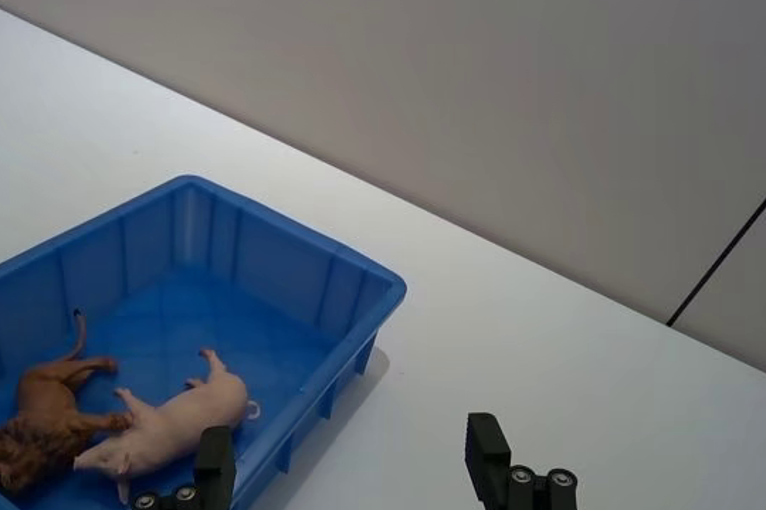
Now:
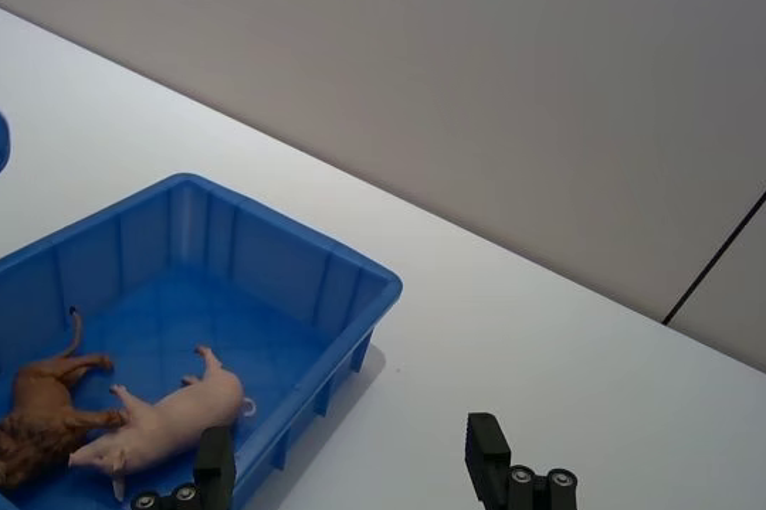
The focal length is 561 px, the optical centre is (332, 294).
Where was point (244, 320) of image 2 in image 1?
[248, 323]
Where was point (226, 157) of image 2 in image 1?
[229, 159]
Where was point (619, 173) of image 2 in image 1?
[623, 174]
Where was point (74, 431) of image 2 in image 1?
[78, 434]
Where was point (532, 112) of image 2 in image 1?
[536, 113]
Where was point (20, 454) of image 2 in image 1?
[25, 457]
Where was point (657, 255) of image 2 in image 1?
[661, 257]
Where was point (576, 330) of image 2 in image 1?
[580, 332]
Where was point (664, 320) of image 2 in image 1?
[668, 322]
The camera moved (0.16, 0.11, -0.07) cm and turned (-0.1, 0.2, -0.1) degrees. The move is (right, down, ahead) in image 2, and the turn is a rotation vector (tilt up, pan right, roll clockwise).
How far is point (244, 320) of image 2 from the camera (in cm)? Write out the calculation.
Match in image 1: (248, 323)
Lens distortion: small
Without the rotation = (248, 323) rotated by (0.1, -0.2, 0.1) degrees = (246, 322)
Parallax in x = 246 - 244 = 2 px, too small to triangulate
Depth by eye ~ 39.0 cm
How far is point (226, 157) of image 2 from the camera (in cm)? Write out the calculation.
Match in image 1: (229, 159)
Lens distortion: small
Without the rotation = (229, 159) rotated by (0.1, -0.2, 0.1) degrees = (227, 158)
Parallax in x = 227 - 226 = 1 px, too small to triangulate
Depth by eye ~ 56.3 cm
